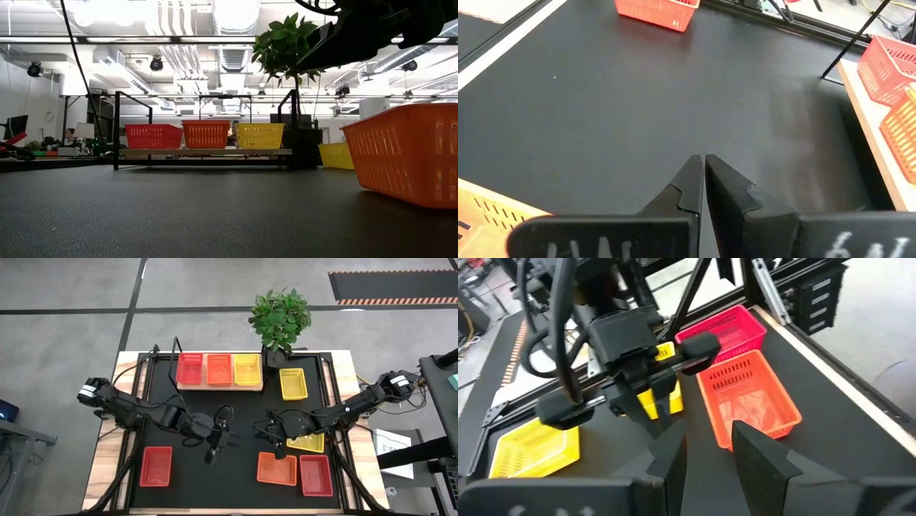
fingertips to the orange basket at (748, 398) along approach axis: 276 mm.
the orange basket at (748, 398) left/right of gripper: Right.
